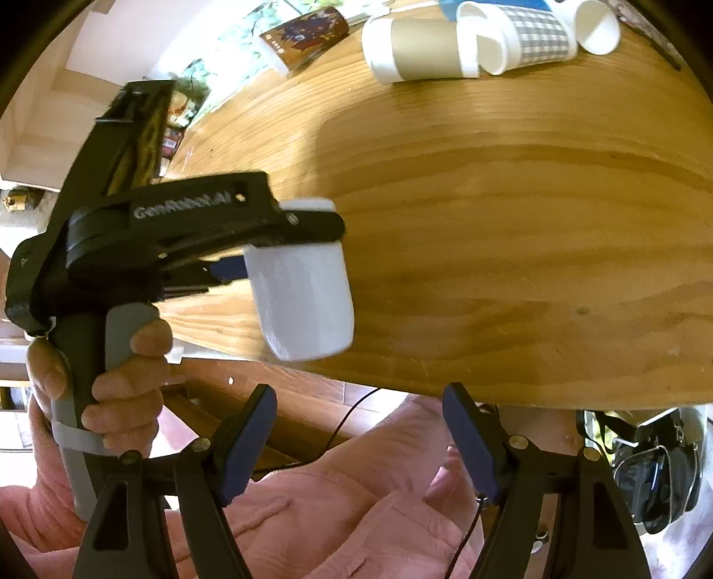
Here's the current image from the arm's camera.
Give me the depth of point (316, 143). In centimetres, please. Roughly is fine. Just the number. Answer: 22
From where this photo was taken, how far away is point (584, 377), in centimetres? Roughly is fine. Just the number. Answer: 12
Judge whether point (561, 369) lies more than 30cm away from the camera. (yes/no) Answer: no
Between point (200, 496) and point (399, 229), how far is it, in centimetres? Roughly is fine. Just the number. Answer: 18
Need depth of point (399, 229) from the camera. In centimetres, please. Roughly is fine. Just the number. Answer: 18
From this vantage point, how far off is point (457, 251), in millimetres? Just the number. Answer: 159
